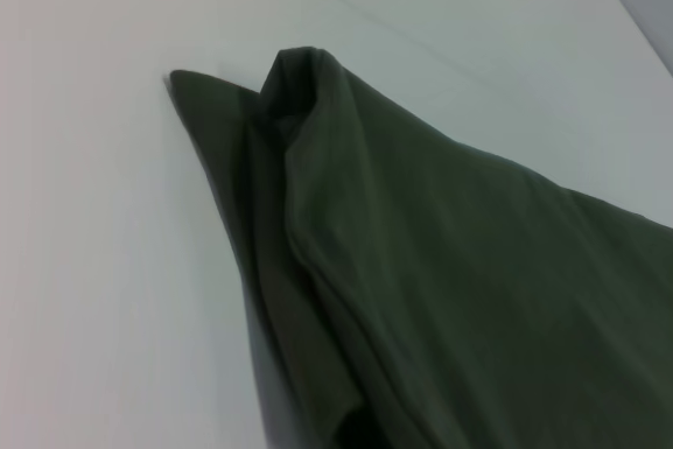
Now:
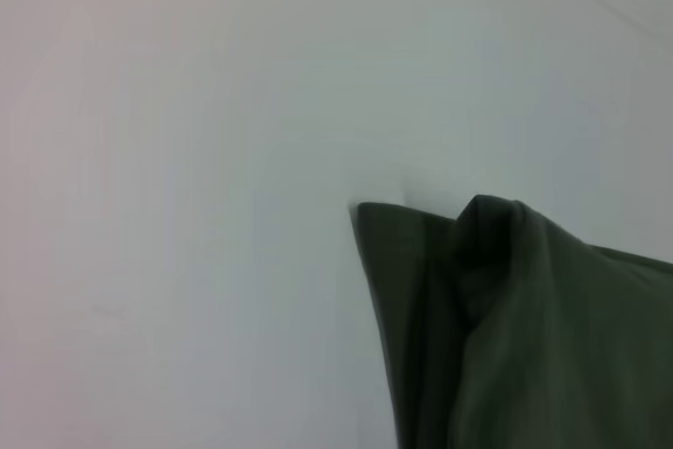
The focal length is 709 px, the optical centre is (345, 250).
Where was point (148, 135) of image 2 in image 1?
out of view
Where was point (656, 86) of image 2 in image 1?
[492, 129]
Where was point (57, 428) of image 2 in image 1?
out of view
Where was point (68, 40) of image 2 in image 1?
out of view
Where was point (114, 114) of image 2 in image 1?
out of view
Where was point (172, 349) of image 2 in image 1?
out of view
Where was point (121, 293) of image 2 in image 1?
out of view
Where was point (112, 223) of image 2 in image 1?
out of view
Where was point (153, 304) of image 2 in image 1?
out of view
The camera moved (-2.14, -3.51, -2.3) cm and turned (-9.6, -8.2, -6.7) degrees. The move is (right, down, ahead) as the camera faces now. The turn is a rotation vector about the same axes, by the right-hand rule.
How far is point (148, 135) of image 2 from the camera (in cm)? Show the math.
Match in image 1: out of view, so can't triangulate
Estimated depth ≈ 21.2 cm
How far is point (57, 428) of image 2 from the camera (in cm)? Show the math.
Match in image 1: out of view, so can't triangulate
Estimated depth ≈ 16.7 cm
